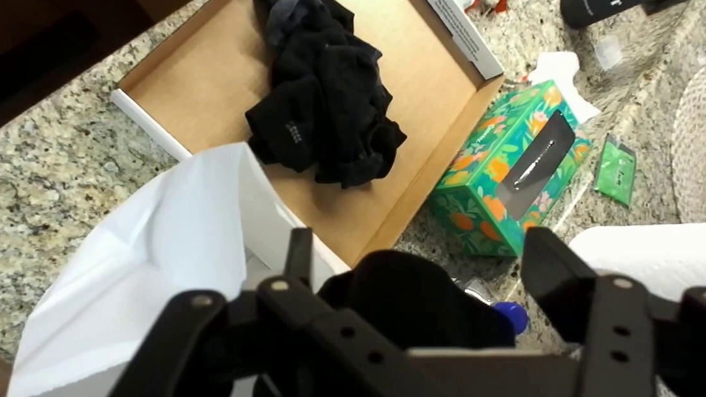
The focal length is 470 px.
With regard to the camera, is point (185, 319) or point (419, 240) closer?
point (185, 319)

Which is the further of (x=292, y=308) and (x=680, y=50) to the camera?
(x=680, y=50)

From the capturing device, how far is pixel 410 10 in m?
0.638

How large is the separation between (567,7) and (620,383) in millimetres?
861

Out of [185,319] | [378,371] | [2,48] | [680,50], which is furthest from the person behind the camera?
[2,48]

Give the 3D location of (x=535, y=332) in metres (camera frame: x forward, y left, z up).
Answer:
(0.557, -0.215, -0.158)

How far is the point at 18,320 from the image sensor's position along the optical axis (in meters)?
0.398

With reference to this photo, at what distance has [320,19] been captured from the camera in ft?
1.748

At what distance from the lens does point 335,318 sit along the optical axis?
99mm

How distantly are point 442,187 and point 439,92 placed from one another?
0.147 m

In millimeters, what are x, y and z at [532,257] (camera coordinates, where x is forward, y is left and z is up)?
(163, -61, -20)

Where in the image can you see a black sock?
[411,301]

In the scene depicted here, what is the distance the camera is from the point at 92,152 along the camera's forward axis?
43.7cm

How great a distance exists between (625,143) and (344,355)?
71.0 cm

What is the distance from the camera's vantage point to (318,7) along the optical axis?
0.531 metres

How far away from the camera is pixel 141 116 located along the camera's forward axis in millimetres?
434

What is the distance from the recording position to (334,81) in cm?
52.1

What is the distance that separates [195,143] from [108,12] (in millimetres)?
924
